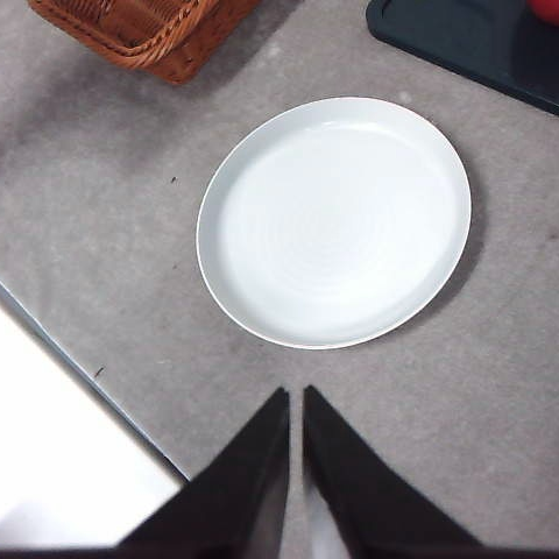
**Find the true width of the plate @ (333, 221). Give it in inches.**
7.3 inches

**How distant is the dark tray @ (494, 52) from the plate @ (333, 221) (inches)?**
6.6 inches

